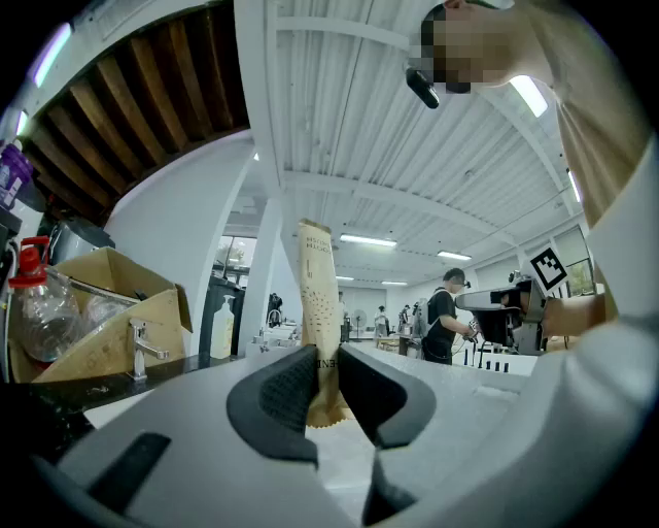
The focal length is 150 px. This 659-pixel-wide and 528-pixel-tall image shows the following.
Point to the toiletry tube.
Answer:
(319, 309)

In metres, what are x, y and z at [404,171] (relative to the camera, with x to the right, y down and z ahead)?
(1.022, -1.301, 1.839)

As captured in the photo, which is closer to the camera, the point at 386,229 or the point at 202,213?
the point at 202,213

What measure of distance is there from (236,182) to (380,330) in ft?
18.93

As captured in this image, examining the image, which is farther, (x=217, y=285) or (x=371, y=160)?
(x=371, y=160)

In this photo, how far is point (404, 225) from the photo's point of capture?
9.981 ft

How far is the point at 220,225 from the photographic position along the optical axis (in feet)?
3.44

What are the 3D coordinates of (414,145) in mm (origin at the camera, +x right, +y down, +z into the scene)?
(1009, -1436, 1456)

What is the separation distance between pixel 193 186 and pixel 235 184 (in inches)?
17.86

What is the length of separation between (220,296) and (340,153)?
81.19 inches

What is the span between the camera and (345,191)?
6.824 ft

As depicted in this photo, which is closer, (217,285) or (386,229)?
(217,285)

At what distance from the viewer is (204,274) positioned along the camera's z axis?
0.91 metres

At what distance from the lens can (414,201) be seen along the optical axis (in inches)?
86.78

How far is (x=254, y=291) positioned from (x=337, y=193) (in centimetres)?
189.4

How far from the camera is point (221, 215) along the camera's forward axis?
3.426ft

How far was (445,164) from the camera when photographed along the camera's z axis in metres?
1.58

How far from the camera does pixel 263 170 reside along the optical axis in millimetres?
1663
